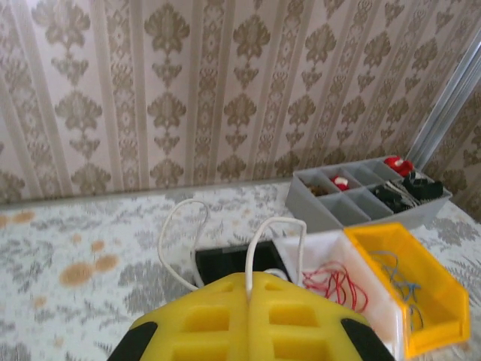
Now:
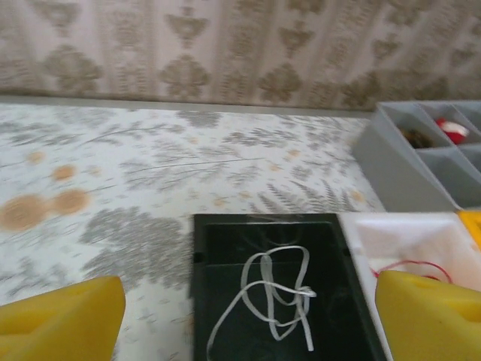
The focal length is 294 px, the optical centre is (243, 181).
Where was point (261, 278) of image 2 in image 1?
hidden
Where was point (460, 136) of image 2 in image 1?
[344, 185]
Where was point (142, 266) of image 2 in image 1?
[160, 294]
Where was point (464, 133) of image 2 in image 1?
[346, 183]
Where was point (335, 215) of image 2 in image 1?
[272, 241]
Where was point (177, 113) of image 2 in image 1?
[164, 196]
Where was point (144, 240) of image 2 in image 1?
[159, 279]
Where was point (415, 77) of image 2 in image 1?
[319, 150]
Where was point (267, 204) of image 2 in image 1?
hidden
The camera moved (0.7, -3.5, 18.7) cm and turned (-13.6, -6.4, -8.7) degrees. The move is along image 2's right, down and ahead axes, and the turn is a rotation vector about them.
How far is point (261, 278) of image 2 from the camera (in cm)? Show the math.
Match in image 1: hidden, so can't triangulate
Estimated depth ≈ 27.4 cm
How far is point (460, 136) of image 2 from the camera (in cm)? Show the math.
Match in image 1: (344, 185)
Lens distortion: small
Corrected for the turn = (344, 185) rotated by (13.6, 6.4, 8.7) degrees = (388, 132)
Parallax in x = 388 − 460 = -72 px
Pixels from centre = 388 − 243 = 145 px
Depth = (focal length × move right − pixels from centre × move ahead) / parallax = (294 × 0.7 − 145 × 18.7) / (-72) = (205.8 − 2711.5) / (-72) = -2505.7 / (-72) = 34.8 cm
